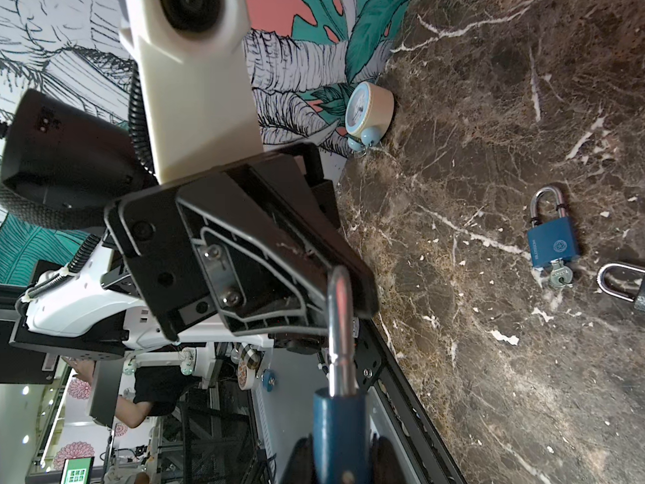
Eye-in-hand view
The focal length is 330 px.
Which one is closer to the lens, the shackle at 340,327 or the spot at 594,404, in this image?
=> the shackle at 340,327
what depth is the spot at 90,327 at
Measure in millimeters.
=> around 374 millimeters
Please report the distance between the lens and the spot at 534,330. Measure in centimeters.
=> around 29.9 centimeters
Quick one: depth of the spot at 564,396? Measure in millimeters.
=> around 266 millimeters
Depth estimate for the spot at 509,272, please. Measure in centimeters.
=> around 33.2 centimeters
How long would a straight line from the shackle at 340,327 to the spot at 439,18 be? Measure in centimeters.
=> around 57.2 centimeters
